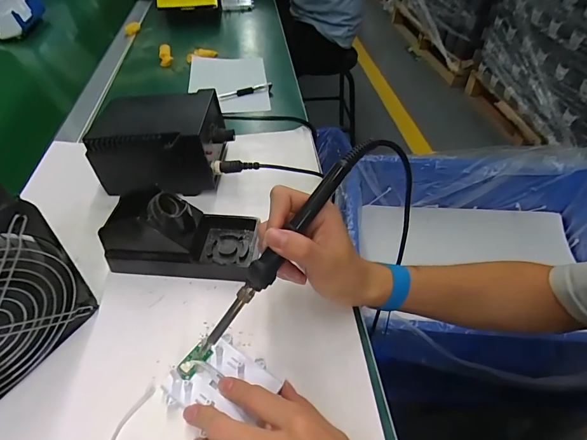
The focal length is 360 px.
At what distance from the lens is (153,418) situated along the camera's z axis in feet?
0.927

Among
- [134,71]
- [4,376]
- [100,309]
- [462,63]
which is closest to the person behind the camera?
[4,376]

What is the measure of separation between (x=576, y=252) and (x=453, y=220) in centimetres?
23.9

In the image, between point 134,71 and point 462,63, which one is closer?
point 134,71

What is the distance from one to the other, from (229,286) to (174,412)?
0.408ft

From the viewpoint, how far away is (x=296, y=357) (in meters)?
0.323

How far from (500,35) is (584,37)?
442mm

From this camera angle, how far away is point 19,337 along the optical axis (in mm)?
282

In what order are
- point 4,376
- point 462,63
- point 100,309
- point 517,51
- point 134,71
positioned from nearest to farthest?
point 4,376, point 100,309, point 134,71, point 517,51, point 462,63

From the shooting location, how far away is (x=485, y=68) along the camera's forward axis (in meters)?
1.593

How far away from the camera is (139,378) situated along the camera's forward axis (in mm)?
313

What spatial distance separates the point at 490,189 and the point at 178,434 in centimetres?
75.1

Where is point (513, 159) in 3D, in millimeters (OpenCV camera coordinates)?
(444, -121, 735)

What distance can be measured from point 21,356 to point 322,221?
10.41 inches

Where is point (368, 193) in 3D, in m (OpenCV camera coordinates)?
(0.171, -0.060, 0.829)

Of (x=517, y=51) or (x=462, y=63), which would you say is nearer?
(x=517, y=51)

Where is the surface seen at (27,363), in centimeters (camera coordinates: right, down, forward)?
(-21.9, 11.8, 30.1)

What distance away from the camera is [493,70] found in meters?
1.590

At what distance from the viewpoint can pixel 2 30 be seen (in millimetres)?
817

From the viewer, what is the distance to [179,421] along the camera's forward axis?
281 mm

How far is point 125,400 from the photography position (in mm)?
303

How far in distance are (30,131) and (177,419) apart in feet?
3.547

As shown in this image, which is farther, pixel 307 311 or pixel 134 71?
pixel 134 71
